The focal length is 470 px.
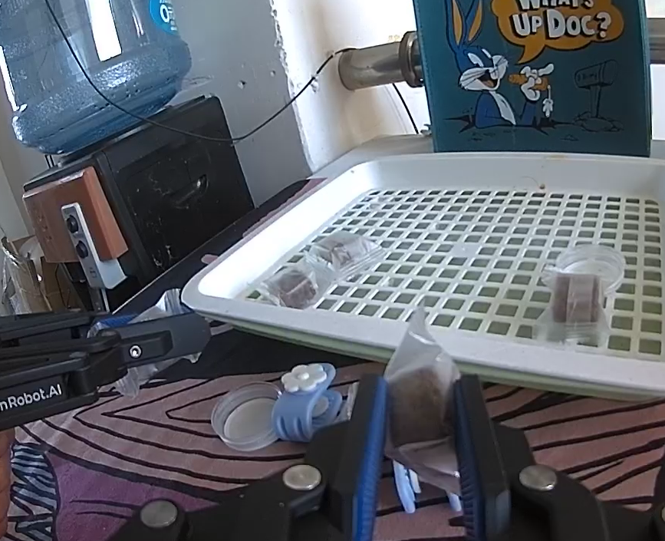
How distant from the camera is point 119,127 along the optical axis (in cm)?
51.4

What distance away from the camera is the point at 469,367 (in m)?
0.185

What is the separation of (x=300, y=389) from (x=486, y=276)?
0.136m

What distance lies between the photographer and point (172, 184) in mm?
546

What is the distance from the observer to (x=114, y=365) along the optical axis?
17.1 centimetres

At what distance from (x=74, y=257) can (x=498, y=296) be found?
19.87 inches

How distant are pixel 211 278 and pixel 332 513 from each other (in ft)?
0.885

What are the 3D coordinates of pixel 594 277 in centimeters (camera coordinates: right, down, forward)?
(13.0, 0.4, 20.9)

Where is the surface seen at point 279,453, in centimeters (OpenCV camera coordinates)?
(-2.8, 8.8, 21.6)

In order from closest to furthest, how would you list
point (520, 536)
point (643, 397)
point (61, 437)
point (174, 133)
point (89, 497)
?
point (520, 536)
point (643, 397)
point (89, 497)
point (61, 437)
point (174, 133)

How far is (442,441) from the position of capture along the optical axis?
0.386 feet

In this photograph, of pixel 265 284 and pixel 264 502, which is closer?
pixel 264 502

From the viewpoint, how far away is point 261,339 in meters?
0.304

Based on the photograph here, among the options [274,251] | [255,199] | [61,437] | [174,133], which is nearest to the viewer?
[61,437]

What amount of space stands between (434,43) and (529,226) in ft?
0.937

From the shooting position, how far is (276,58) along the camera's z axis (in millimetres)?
576

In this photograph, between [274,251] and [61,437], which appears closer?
[61,437]

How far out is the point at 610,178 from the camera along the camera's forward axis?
32.7 cm

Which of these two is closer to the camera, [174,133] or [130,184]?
[130,184]

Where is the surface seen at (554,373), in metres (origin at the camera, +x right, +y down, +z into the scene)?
(0.083, 0.040, 0.163)

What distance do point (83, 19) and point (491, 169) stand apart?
0.468 metres

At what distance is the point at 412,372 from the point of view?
0.117m

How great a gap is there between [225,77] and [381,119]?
0.274 metres
